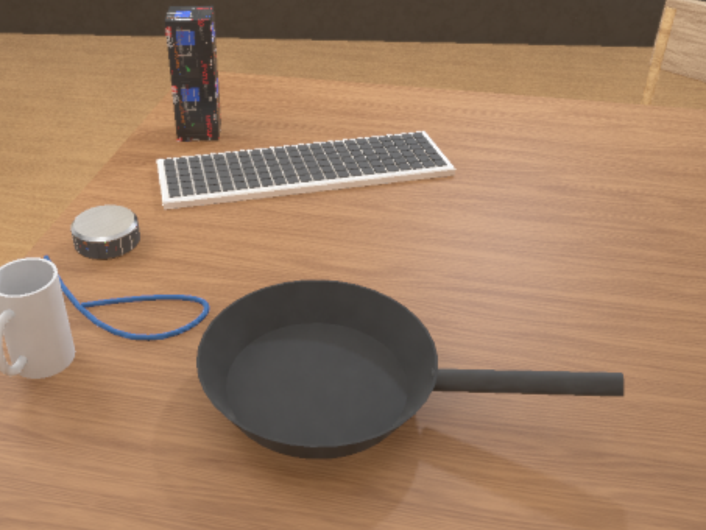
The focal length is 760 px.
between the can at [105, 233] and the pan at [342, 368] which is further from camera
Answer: the can
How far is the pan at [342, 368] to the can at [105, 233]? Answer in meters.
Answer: 0.359 meters
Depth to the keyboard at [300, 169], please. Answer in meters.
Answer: 1.120 meters
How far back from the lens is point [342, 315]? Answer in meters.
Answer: 0.857 meters
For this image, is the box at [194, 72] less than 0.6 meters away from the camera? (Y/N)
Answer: N
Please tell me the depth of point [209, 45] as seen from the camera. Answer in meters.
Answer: 1.127 meters
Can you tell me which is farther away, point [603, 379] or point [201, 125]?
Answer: point [201, 125]
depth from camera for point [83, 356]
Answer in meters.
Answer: 0.805 meters
